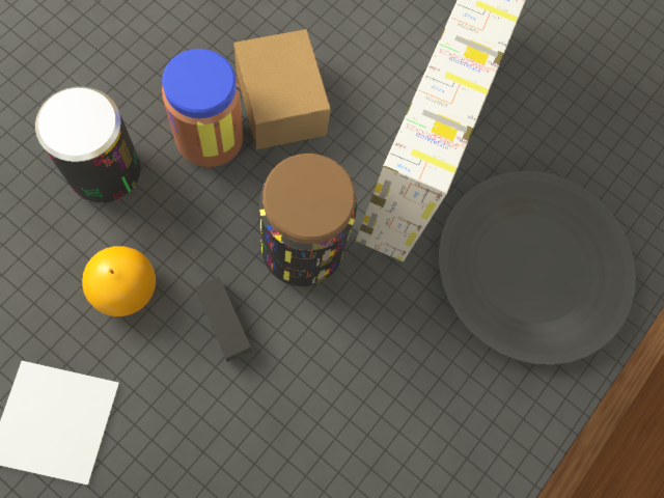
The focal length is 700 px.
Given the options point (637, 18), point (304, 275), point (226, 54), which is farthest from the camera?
point (637, 18)

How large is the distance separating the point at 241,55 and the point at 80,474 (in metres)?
0.430

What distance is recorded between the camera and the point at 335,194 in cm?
58.3

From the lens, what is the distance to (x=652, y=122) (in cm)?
80.1

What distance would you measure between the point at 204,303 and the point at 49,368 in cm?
15.7

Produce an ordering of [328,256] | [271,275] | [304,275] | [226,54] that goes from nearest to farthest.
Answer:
[328,256], [304,275], [271,275], [226,54]

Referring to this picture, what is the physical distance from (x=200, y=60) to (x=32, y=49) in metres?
0.243

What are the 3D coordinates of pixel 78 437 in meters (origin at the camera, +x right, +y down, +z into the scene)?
(-0.233, 0.173, 0.647)

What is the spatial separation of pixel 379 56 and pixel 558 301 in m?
0.334

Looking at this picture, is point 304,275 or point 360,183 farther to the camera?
point 360,183

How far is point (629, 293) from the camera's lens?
71.8 centimetres

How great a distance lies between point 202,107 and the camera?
0.628m

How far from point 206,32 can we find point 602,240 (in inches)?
19.12

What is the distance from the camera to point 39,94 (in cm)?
74.8

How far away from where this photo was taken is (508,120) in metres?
0.786

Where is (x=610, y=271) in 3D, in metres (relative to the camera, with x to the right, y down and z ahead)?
(0.289, 0.023, 0.730)

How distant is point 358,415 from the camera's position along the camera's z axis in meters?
0.677

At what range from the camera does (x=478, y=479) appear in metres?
0.668

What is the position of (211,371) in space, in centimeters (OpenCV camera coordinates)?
(-11.6, 11.8, 67.7)

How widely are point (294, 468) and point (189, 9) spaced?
1.672 feet

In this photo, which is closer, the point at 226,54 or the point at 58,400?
the point at 58,400

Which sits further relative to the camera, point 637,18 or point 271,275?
point 637,18

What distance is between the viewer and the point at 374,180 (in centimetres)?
75.1
